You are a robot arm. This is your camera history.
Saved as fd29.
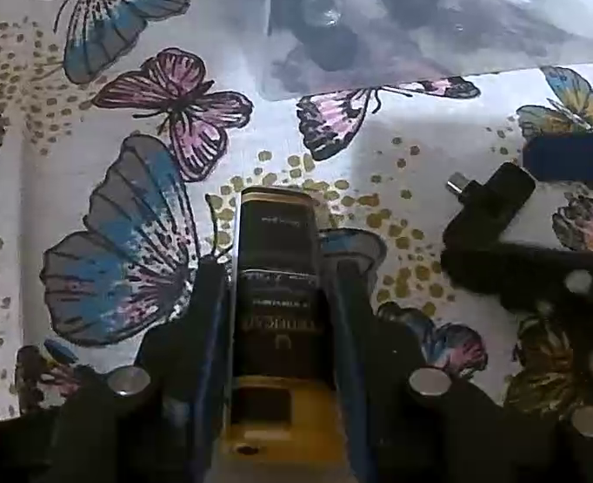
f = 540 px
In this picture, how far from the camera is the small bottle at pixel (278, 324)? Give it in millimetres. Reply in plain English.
It's 115 mm away.
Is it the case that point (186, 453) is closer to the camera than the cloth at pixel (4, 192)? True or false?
true
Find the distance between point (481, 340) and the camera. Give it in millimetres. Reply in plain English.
It's about 150 mm away.
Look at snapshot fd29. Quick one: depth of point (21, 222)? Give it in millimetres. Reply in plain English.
Close to 142 mm.
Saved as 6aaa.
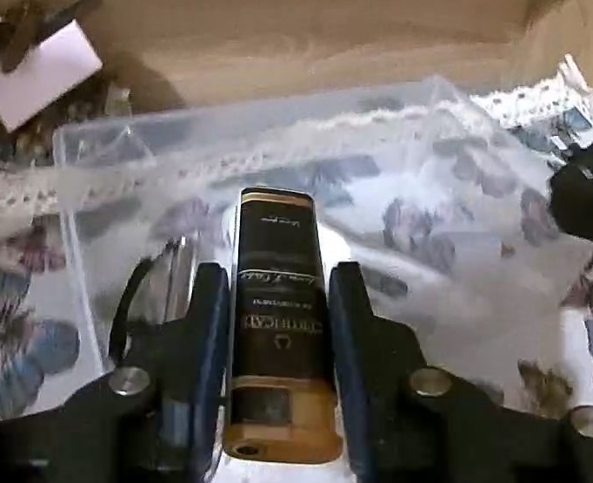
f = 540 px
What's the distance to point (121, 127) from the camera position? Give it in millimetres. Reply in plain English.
Close to 275 mm.
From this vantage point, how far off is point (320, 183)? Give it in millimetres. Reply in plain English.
Roughly 371 mm.
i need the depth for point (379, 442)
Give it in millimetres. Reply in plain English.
Depth: 76 mm.
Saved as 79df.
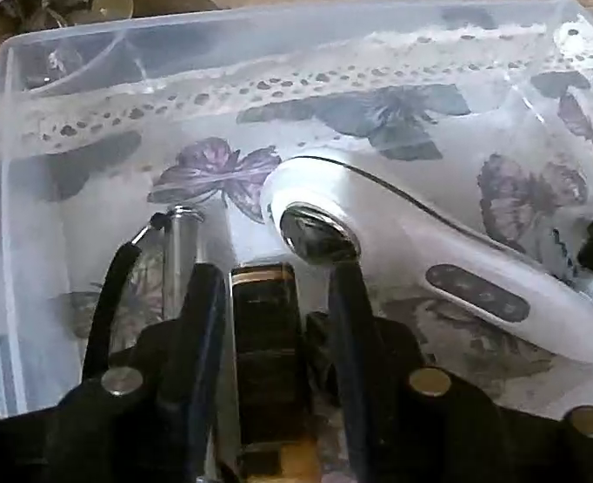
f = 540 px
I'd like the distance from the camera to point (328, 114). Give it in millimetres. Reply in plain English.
That's 251 mm.
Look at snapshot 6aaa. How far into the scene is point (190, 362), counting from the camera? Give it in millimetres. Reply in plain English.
About 89 mm.
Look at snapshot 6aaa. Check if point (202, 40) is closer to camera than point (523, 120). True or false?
true
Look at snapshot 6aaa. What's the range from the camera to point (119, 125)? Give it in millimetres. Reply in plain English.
Around 273 mm.
